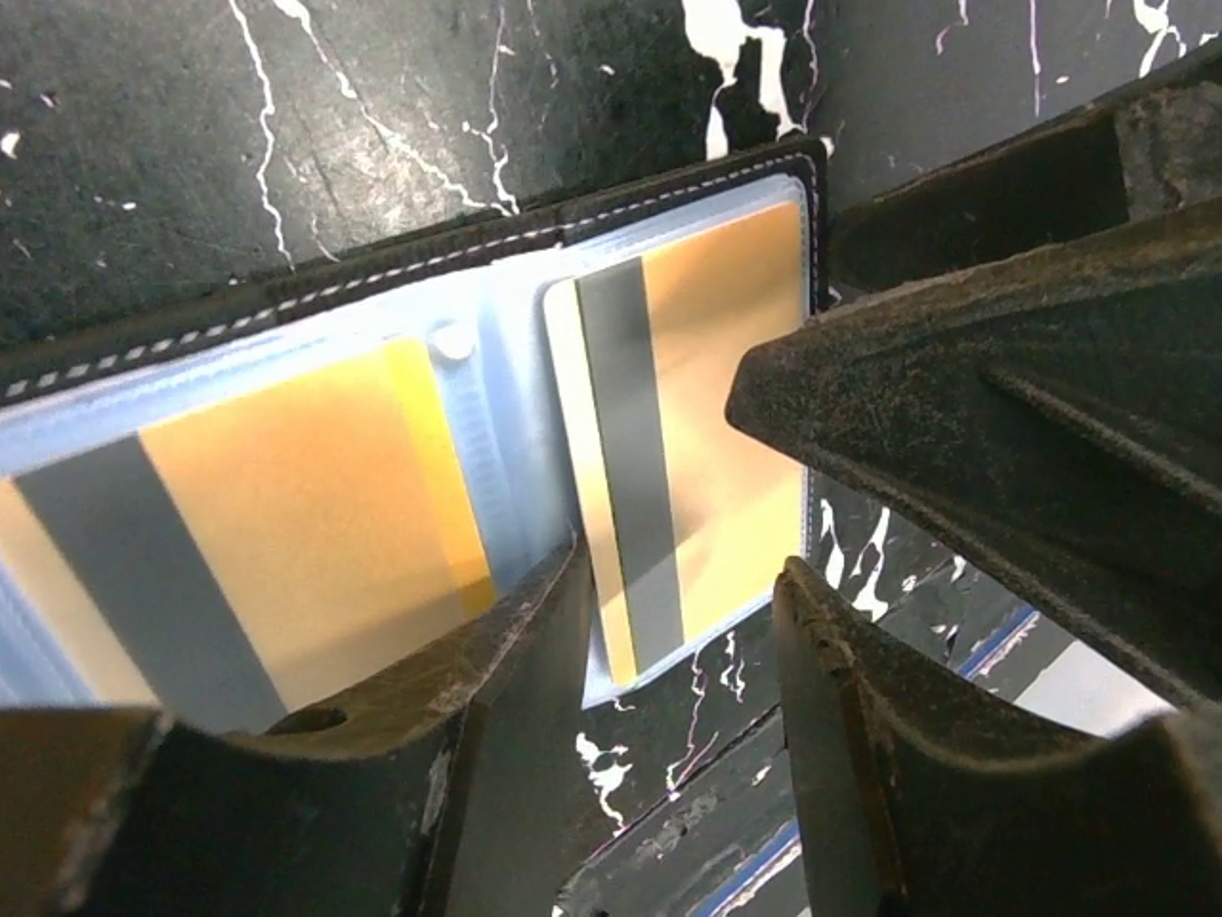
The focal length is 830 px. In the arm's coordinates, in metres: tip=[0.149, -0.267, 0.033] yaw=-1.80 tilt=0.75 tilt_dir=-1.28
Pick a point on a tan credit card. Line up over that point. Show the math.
Tan credit card: pixel (690, 497)
Spot straight below the gripper: (634, 532)
Error right in the image: about 0.013 m
Error up in the image: about 0.003 m
Image right, in the arm's axes = (cos(yaw), sin(yaw)) = (cos(-1.80), sin(-1.80)) = (-0.227, -0.974)
Image up, in the arm's axes = (-sin(yaw), cos(yaw)) = (0.974, -0.227)
Move = error right * image right + error up * image up = 0.013 * (-0.227, -0.974) + 0.003 * (0.974, -0.227) = (0.000, -0.013) m
Goal = tip + move = (0.149, -0.267) + (0.000, -0.013) = (0.149, -0.280) m
Distance to move = sqrt(0.000^2 + (-0.013)^2) = 0.013 m
Lined up already (within 0.02 m)? 0.013 < 0.02, so yes
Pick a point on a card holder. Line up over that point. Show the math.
Card holder: pixel (230, 491)
Spot straight below the gripper: (634, 532)
Error right in the image: about -0.063 m
Error up in the image: about 0.032 m
Image right, in the arm's axes = (cos(yaw), sin(yaw)) = (cos(-1.80), sin(-1.80)) = (-0.227, -0.974)
Image up, in the arm's axes = (-sin(yaw), cos(yaw)) = (0.974, -0.227)
Move = error right * image right + error up * image up = -0.063 * (-0.227, -0.974) + 0.032 * (0.974, -0.227) = (0.045, 0.054) m
Goal = tip + move = (0.149, -0.267) + (0.045, 0.054) = (0.194, -0.213) m
Distance to move = sqrt(0.045^2 + 0.054^2) = 0.070 m
Lined up already (within 0.02 m)? 0.070 >= 0.02, so no
